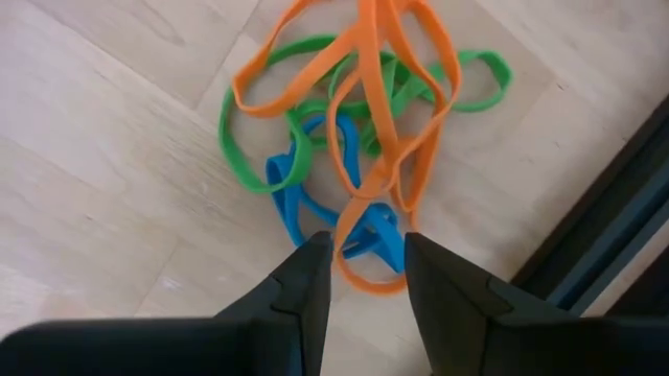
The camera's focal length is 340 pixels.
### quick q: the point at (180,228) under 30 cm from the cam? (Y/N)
Y.

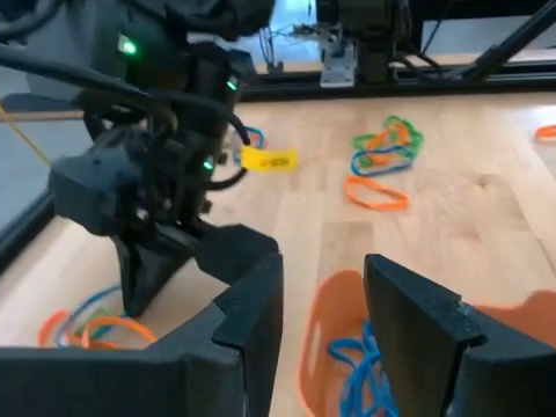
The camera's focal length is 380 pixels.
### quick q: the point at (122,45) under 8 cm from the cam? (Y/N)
N.

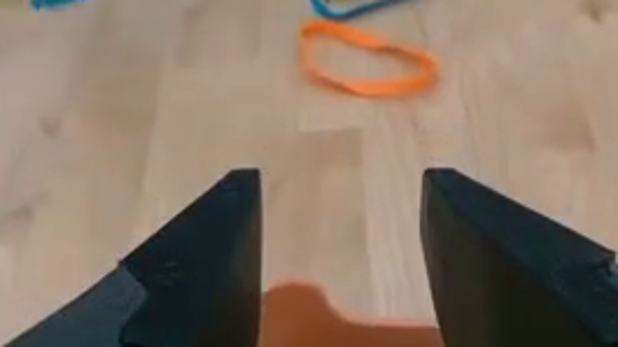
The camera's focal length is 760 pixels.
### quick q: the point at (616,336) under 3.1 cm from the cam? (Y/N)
N.

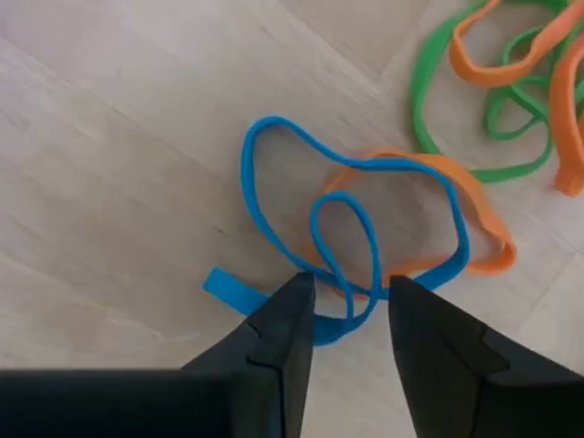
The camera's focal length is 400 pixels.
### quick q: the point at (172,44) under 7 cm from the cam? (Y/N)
N.

